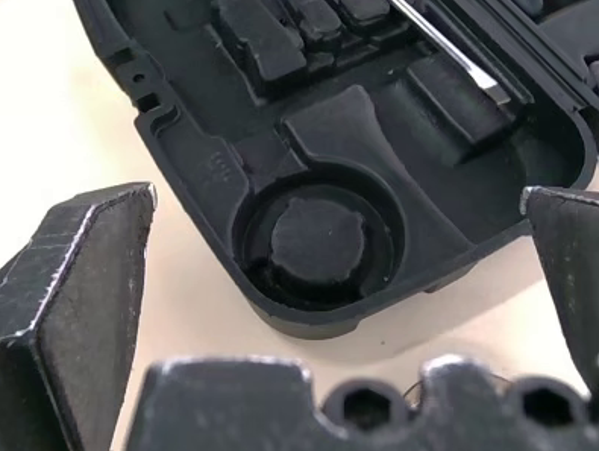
Depth to the surface at [448, 59], please. No need to be exact. Approximately 0.24 m.
Depth to the open black tool case at [202, 149], please. No need to be exact. Approximately 0.22 m.
Depth to the surface at [498, 444], please. No need to be exact. Approximately 0.05 m.
Depth to the surface at [348, 52], please. No need to be exact. Approximately 0.25 m.
